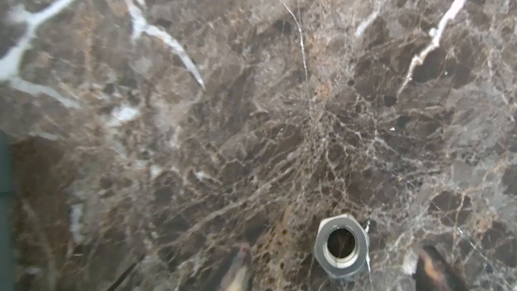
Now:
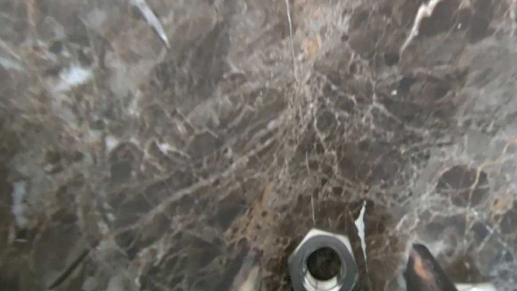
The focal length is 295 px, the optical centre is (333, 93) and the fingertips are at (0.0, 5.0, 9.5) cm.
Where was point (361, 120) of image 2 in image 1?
[365, 152]
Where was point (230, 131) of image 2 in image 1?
[256, 161]
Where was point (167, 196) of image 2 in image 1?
[202, 217]
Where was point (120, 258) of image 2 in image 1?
[162, 270]
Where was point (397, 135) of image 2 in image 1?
[395, 165]
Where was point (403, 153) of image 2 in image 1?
[400, 180]
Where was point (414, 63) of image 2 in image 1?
[409, 104]
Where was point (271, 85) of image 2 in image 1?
[290, 122]
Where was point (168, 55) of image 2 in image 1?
[204, 96]
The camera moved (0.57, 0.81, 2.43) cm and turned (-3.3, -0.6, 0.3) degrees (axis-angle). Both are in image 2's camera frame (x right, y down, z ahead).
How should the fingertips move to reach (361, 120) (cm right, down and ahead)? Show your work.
Match in image 1: (365, 152)
Lens distortion: small, but non-square pixels can throw off triangulation
Depth by eye ≈ 11.6 cm
Right of the camera = (x − centre x) × depth ÷ focal length = (361 − 333) × 11.6 ÷ 295 = 1.1 cm
Down from the camera = (y − centre y) × depth ÷ focal length = (120 − 93) × 11.6 ÷ 295 = 1.1 cm
From the fingertips = (right, down, depth) − fingertips = (1.1, 1.1, 11.6) − (0.0, 5.0, 9.5) = (1.1, -3.9, 2.1) cm
Would the fingertips close on that exact spot? no
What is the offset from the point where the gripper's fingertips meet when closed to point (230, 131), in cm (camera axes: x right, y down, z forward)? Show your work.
Match in image 1: (256, 161)
Lens distortion: small
Corrected for the turn = (256, 161) rotated by (3.3, 0.6, -0.3) degrees = (260, 144)
Disparity in x = 260 − 230 = 30 px
Pixels from centre = 260 − 333 = -73 px
Depth = (focal length × move right − pixels from centre × move ahead) ÷ disparity = (295 × 0.57 − (-73) × 2.43) ÷ 30 = (168.15 − (-177.39)) ÷ 30 = 345.54 ÷ 30 = 11.5 cm
Right of the camera = (x − centre x) × depth ÷ focal length = (230 − 333) × 11.5 ÷ 295 = -4.0 cm
Down from the camera = (y − centre y) × depth ÷ focal length = (131 − 93) × 11.5 ÷ 295 = 1.5 cm
From the fingertips = (right, down, depth) − fingertips = (-4.0, 1.5, 11.5) − (0.0, 5.0, 9.5) = (-4.0, -3.5, 2.0) cm
Would the fingertips close on that exact spot? no
